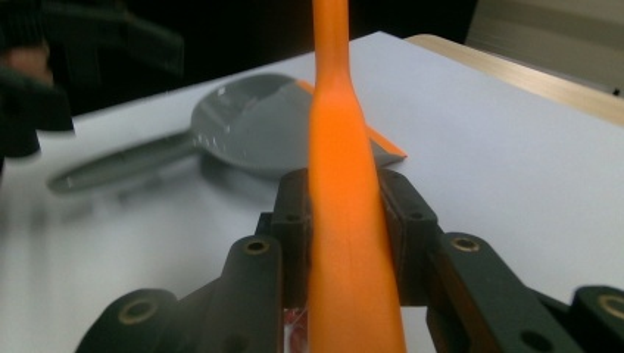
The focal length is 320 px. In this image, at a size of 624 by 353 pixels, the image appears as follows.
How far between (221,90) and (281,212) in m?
0.277

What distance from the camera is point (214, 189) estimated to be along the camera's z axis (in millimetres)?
260

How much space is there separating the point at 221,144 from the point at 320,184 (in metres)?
0.205

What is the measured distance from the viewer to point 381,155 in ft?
0.854

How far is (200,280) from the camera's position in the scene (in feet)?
0.652

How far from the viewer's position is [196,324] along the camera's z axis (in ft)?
0.198

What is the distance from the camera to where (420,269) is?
7.7 centimetres

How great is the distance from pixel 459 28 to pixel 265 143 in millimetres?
1098

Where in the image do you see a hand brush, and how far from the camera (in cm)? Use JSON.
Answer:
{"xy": [339, 147], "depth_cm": 9.6}

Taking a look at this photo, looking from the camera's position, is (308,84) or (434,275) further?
(308,84)

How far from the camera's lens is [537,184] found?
0.238 metres

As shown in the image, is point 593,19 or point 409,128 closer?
point 409,128

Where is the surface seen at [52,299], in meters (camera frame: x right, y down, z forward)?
(-0.160, 0.077, 0.196)

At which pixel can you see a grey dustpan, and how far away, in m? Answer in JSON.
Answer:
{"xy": [253, 122], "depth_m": 0.326}

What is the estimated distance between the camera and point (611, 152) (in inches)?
10.19

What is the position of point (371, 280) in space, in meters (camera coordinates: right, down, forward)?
(0.014, 0.024, 0.074)

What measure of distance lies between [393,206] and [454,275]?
0.083 feet

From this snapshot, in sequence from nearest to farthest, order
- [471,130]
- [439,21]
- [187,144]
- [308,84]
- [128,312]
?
[128,312] → [187,144] → [471,130] → [308,84] → [439,21]

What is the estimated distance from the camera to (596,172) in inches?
9.57
